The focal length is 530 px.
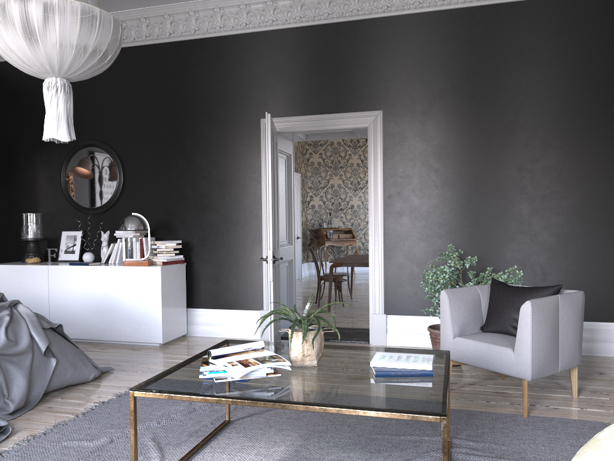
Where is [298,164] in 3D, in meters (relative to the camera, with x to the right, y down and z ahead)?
(-0.20, -1.86, 12.96)

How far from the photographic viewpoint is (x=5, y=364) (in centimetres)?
386

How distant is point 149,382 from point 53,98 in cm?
184

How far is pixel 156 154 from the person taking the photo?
6472 millimetres

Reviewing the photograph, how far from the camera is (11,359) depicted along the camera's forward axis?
3918 millimetres

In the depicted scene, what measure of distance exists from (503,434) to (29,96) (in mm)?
6804

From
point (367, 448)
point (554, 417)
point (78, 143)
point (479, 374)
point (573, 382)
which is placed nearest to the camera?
point (367, 448)

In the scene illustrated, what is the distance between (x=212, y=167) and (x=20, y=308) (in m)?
2.69

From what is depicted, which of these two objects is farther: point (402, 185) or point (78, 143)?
point (78, 143)

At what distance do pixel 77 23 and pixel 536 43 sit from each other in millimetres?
4312

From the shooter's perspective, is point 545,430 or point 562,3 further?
point 562,3

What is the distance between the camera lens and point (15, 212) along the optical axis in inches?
278

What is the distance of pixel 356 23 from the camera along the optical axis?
5.76 m

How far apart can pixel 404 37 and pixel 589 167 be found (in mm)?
2287

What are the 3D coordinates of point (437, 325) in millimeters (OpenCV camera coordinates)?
(1256, 813, 5122)

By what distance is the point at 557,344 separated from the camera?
3.73m

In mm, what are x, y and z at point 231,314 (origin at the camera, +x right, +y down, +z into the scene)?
(-892, 866, 6253)

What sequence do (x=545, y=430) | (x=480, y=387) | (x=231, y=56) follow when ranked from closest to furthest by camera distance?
(x=545, y=430), (x=480, y=387), (x=231, y=56)

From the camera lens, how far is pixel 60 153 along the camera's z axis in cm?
684

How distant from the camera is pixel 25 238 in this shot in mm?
6673

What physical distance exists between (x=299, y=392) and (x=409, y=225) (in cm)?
357

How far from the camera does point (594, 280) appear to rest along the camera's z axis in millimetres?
5219

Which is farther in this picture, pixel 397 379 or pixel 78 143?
pixel 78 143
